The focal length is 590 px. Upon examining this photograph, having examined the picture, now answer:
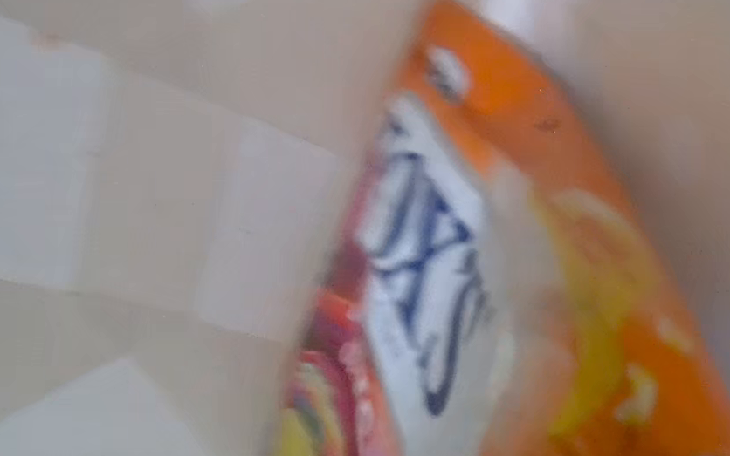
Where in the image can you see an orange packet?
(570, 343)

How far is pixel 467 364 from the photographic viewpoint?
84 millimetres

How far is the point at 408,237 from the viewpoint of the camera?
111 mm

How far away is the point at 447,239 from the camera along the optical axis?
0.10 meters

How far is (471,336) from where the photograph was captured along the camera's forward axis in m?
0.09
